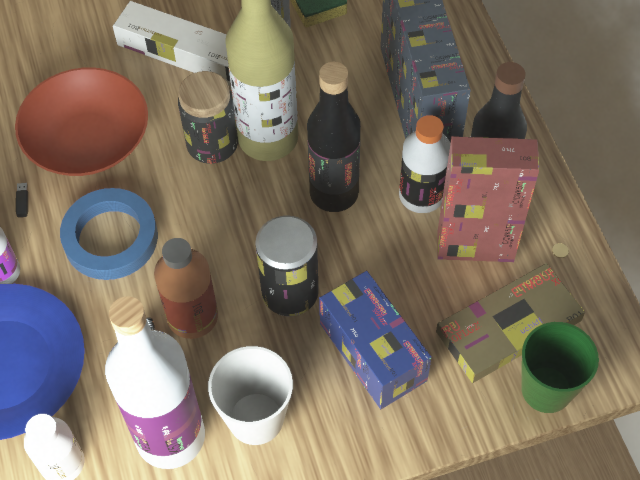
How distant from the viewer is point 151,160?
4.700 ft

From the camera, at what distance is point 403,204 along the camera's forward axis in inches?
54.94

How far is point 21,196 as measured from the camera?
139.6 centimetres

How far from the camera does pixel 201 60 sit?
1468 mm

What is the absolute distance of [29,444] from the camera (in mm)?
1163

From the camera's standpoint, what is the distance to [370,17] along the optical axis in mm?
1543

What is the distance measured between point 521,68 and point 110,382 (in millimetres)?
528

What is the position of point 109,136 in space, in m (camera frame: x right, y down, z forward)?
(-0.264, -0.130, 1.447)

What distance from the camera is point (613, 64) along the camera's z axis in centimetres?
165.9

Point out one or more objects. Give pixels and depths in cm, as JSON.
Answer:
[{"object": "jar", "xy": [207, 117], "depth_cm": 134.6}, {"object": "box", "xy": [506, 321], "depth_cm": 128.9}]

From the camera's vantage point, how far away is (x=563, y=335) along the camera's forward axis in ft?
4.032

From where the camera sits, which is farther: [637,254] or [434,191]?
[637,254]

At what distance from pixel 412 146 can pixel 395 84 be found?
172 mm

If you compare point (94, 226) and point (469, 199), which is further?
point (94, 226)

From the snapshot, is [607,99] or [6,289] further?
[607,99]

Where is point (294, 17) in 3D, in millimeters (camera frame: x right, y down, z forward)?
(-34, -298, 1545)

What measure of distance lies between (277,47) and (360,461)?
45.8 cm

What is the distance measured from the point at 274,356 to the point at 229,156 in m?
0.327
